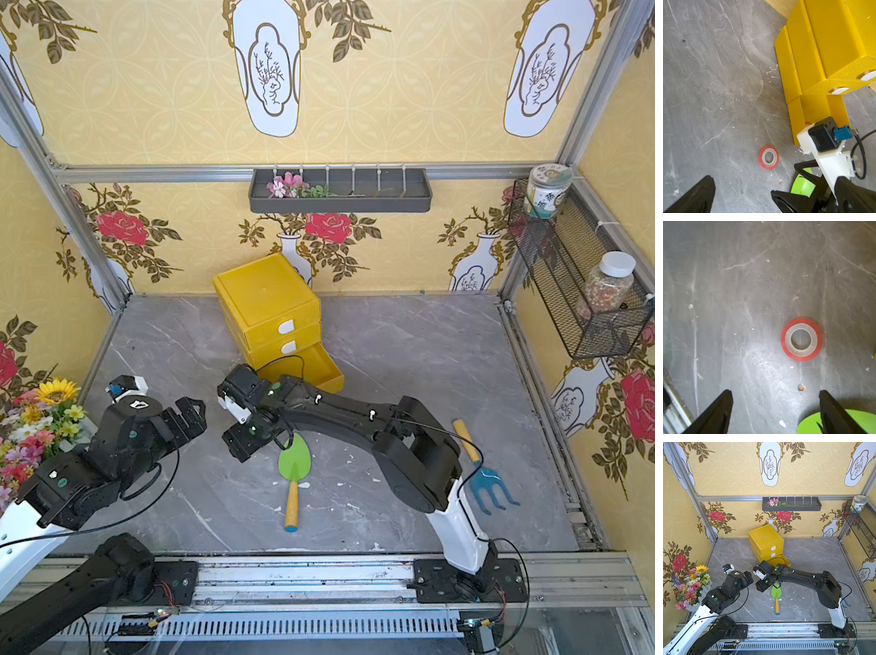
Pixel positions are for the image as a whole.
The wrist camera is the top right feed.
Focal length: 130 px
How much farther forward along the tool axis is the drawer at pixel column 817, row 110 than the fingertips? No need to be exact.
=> Roughly 329 millimeters ahead of the tips.
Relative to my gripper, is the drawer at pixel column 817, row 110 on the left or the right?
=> From what I can see, right.
